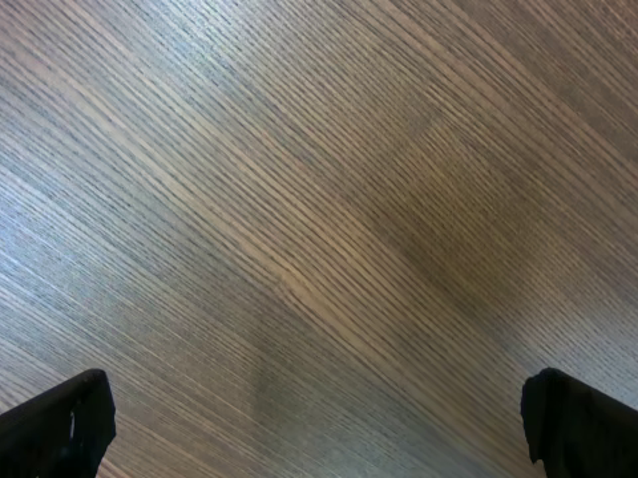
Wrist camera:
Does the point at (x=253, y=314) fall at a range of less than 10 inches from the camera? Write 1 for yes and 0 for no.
1

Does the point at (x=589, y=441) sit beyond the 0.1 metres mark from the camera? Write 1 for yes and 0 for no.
0

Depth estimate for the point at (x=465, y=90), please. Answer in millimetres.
Roughly 166 millimetres.

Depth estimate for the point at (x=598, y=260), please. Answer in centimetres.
I'd say 18.2 centimetres.

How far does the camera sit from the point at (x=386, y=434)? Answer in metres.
Close to 0.204 metres.

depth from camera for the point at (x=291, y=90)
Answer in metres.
The depth is 0.167 metres.

